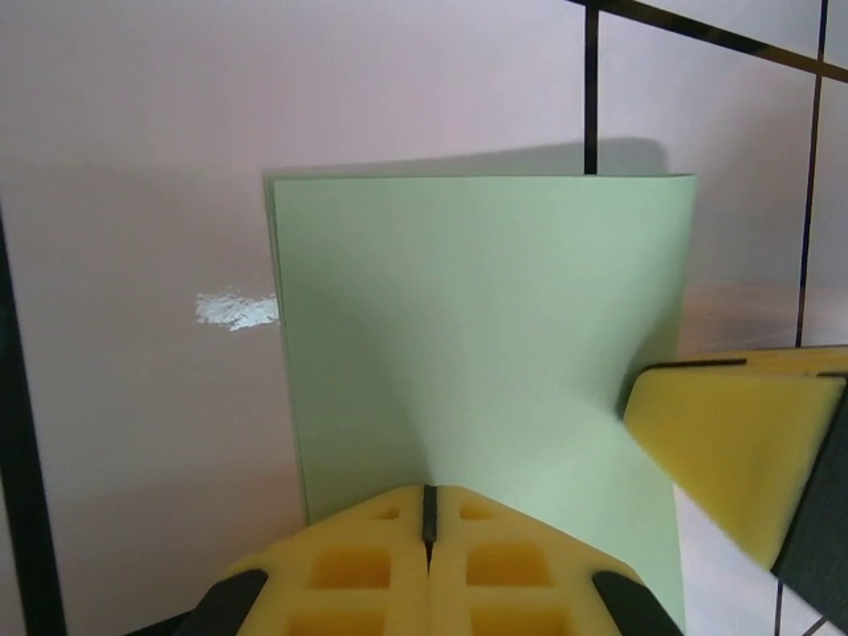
What is the depth value of the pale green paper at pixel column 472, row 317?

9.6 cm

Quick one: lateral offset from the jaws to the pale green paper?

0.8 cm right

How far up or down in the gripper frame must the TCP shift to be aligned with the pale green paper?

3.0 cm up

